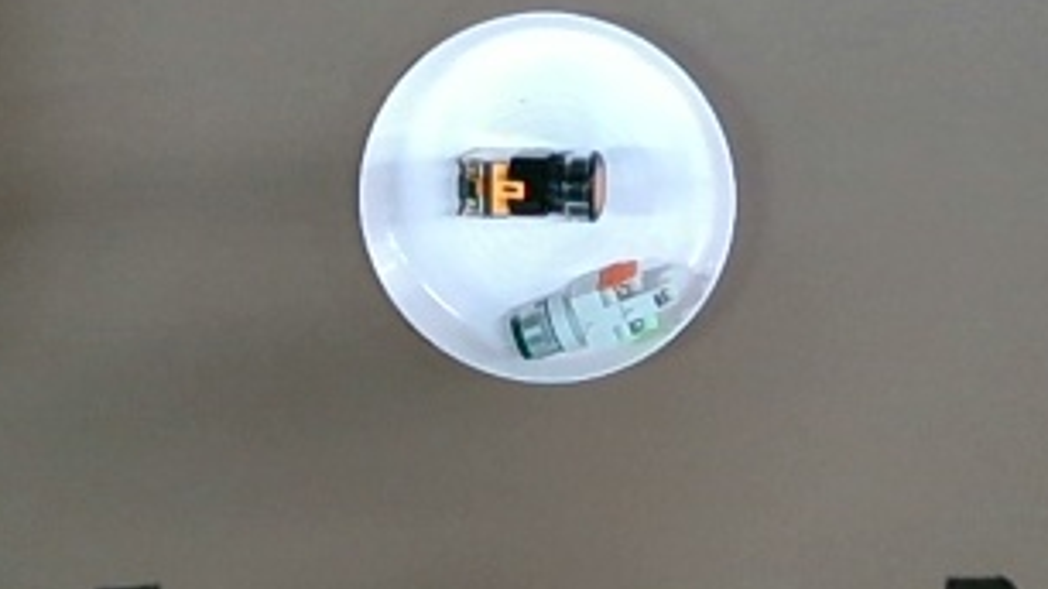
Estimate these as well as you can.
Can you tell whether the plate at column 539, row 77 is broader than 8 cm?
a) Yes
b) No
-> a
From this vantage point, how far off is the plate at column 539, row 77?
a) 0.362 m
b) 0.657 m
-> b
